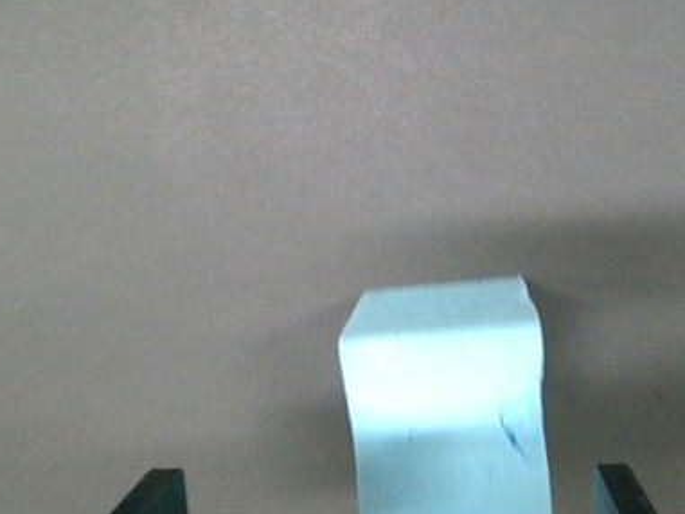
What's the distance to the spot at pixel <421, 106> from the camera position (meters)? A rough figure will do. The camera is 0.23 m from the spot at pixel <421, 106>.
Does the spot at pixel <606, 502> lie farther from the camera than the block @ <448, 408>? No
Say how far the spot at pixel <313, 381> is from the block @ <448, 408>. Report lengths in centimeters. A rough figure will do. Straight line: 8 cm.
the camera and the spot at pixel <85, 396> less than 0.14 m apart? No
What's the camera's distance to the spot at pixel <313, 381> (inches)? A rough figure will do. Around 10 in.
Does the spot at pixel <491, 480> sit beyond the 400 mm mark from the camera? No
